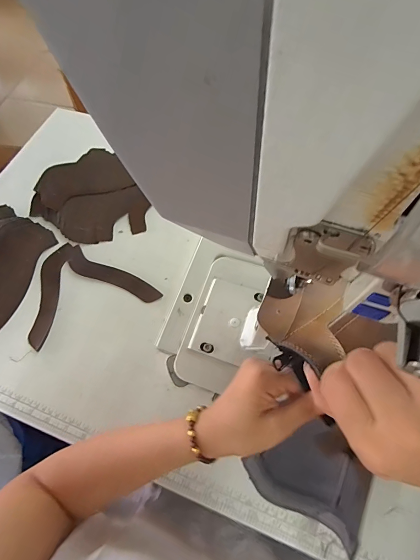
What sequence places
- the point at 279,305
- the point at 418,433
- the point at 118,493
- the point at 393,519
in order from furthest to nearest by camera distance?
the point at 393,519 → the point at 118,493 → the point at 279,305 → the point at 418,433

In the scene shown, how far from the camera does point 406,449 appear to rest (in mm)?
151

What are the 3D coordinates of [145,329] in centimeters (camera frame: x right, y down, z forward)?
(-8.7, 6.7, 44.9)

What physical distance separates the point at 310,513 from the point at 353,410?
23.6 cm

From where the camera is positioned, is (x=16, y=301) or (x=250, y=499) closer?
(x=250, y=499)

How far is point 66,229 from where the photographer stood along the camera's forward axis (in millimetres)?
523

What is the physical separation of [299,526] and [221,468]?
94mm

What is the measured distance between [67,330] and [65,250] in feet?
0.44

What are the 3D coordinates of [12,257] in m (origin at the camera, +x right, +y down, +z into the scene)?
(-0.290, -0.033, 0.486)

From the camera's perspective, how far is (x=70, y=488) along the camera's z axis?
0.28 m

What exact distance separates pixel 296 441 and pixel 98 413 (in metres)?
0.23

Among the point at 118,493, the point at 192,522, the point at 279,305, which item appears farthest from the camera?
the point at 192,522

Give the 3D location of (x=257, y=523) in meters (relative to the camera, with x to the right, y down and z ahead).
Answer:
(0.049, 0.254, 0.344)

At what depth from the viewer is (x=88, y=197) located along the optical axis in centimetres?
54.6

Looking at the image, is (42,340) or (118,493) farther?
(42,340)

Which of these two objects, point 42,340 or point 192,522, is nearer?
point 192,522

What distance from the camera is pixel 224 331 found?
426 millimetres

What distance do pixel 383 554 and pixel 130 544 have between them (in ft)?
0.81

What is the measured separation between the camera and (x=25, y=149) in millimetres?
631

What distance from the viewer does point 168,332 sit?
442 millimetres

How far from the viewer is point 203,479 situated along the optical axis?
36.4 cm

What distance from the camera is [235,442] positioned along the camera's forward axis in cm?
24.9
